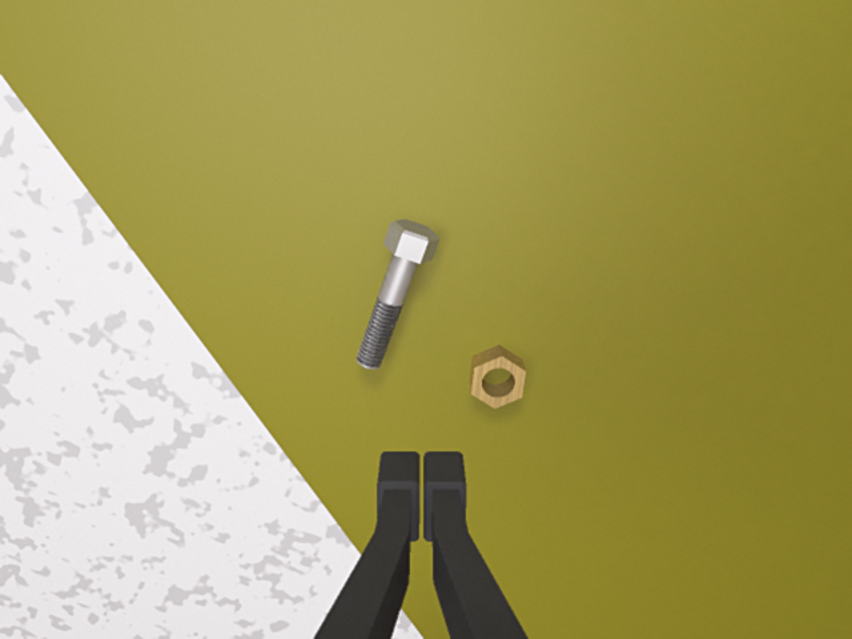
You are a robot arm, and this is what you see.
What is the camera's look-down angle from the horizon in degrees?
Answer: ~66 degrees
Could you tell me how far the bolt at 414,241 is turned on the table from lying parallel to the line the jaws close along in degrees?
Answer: ~71 degrees
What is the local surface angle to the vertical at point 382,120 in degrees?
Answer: ~90 degrees
